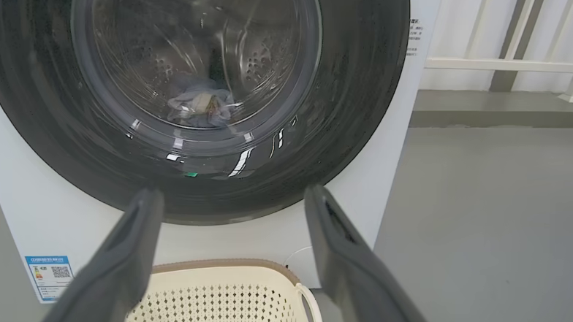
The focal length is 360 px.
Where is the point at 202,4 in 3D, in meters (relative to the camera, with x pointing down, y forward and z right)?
(-0.187, 0.404, -0.101)

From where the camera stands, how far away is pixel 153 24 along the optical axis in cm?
40.8

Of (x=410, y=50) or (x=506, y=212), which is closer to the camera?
(x=410, y=50)

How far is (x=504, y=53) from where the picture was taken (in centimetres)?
143.1

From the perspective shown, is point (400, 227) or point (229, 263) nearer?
point (229, 263)

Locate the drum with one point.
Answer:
(201, 101)

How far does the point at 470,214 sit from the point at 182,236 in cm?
72.0

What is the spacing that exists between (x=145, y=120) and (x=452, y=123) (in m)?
1.26

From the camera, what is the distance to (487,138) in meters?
1.35

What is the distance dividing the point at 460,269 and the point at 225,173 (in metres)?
0.55

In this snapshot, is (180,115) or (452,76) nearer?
(180,115)

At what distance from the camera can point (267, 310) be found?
0.57 metres

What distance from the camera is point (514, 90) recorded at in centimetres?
154.4

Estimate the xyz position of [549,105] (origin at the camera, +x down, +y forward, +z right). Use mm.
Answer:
(-213, 1437, 994)

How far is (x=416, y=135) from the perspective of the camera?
1.32m

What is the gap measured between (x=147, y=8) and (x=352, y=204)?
39.5cm

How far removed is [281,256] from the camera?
594 mm

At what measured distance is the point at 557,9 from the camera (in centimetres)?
130.9
